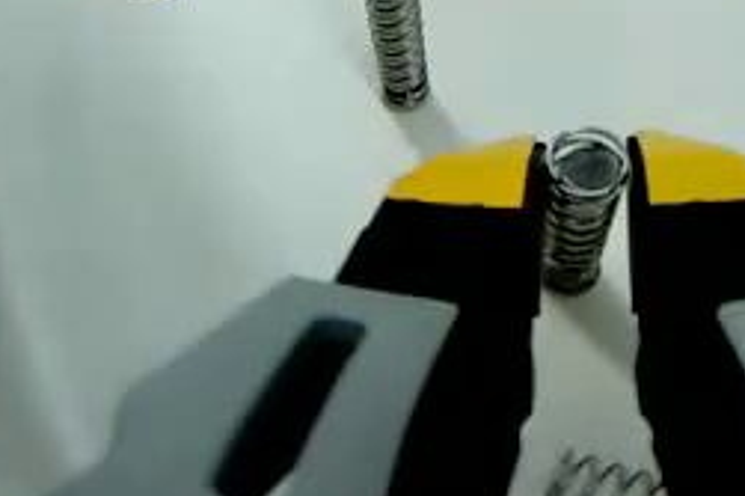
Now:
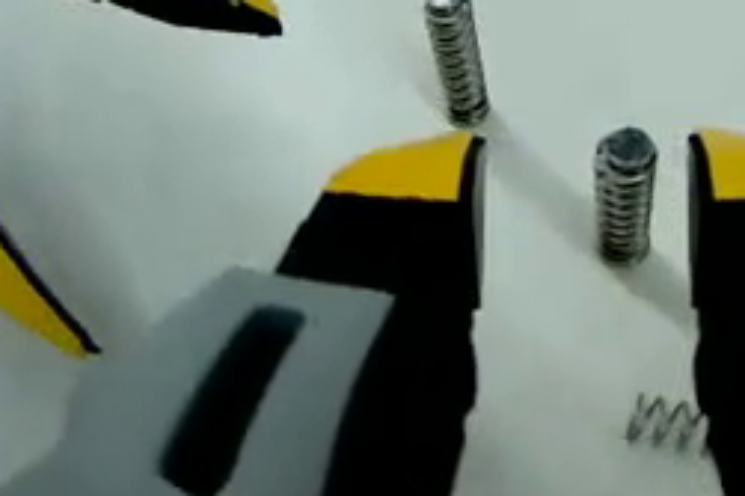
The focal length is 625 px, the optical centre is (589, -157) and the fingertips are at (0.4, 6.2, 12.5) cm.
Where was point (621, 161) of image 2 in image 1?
[583, 188]
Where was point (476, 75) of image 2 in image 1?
[416, 53]
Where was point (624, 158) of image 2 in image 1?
[587, 184]
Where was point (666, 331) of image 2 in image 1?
[603, 373]
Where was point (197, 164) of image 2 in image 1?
[100, 130]
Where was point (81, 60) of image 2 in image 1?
out of view
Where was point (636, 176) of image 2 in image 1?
[598, 203]
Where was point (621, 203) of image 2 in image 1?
[578, 228]
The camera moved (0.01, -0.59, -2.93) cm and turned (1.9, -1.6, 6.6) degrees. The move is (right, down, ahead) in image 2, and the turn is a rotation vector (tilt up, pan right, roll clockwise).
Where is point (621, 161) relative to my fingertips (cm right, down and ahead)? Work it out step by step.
Match in image 1: (583, 188)
Lens distortion: significant, but it mostly cancels in the depth
Corrected for the turn = (583, 188) rotated by (-1.9, 1.6, -6.6) degrees = (642, 213)
Shift in y = 213 - 161 = 52 px
Pixels from centre = 213 - (-157) = 370 px
Depth = (focal length · move down - pixels from centre · move ahead) / shift = (625 · (-0.59) - 370 · (-2.93)) / 52 = (-368.75 - (-1084.1)) / 52 = 715.35 / 52 = 13.8 cm
Right of the camera ≈ 0.8 cm
Down from the camera ≈ 7.8 cm
From the fingertips = (right, down, depth) - fingertips = (0.8, 7.8, 13.8) - (0.4, 6.2, 12.5) = (0.4, 1.6, 1.3) cm
Would closing now pinch that exact spot? maybe
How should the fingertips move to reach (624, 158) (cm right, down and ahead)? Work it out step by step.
Match in image 1: (587, 184)
Lens distortion: significant, but it mostly cancels in the depth
Corrected for the turn = (587, 184) rotated by (-1.9, 1.6, -6.6) degrees = (646, 209)
Shift in y = 209 - 158 = 51 px
Pixels from centre = 209 - (-157) = 366 px
Depth = (focal length · move down - pixels from centre · move ahead) / shift = (625 · (-0.59) - 366 · (-2.93)) / 51 = (-368.75 - (-1072.38)) / 51 = 703.63 / 51 = 13.8 cm
Right of the camera ≈ 0.9 cm
Down from the camera ≈ 7.7 cm
From the fingertips = (right, down, depth) - fingertips = (0.9, 7.7, 13.8) - (0.4, 6.2, 12.5) = (0.5, 1.5, 1.3) cm
Would closing now pinch that exact spot? maybe
